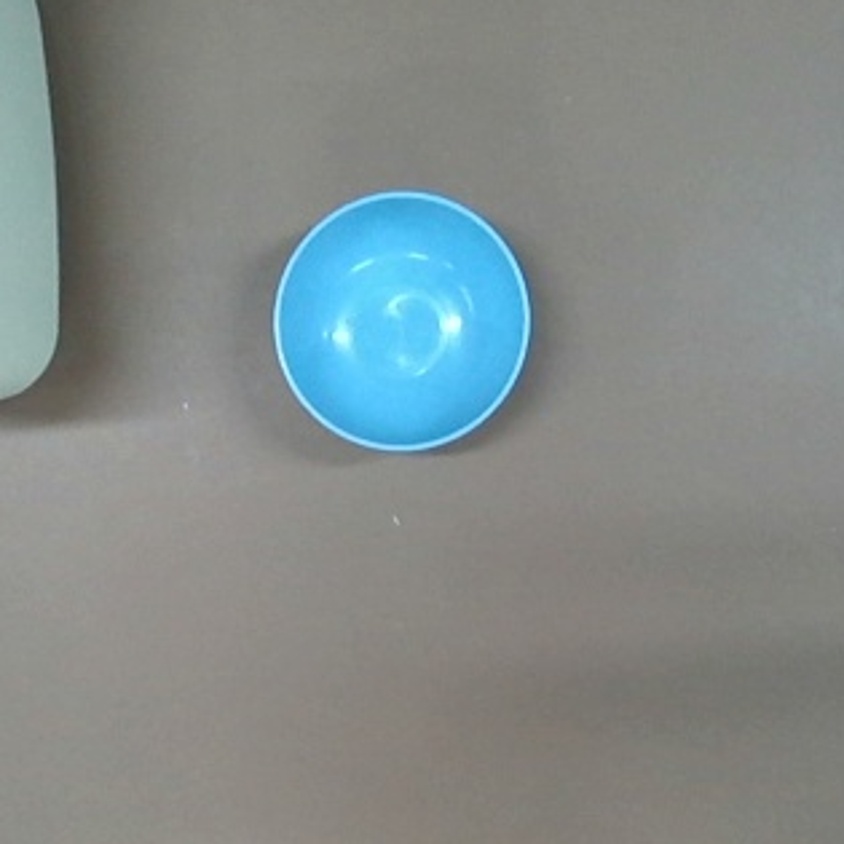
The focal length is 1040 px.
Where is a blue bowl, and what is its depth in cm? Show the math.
Pixel: (400, 320)
Edges: (311, 413), (493, 231)
Span in pixels = sqrt((493 - 311)^2 + (413 - 231)^2) = 257 px
True span ≈ 13.8 cm
Depth = focal length * true span / span in pixels = 1040 * 13.8 / 257 = 55.8 cm
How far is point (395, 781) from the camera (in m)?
0.641
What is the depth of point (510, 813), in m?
0.641
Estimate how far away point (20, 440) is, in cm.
62.0
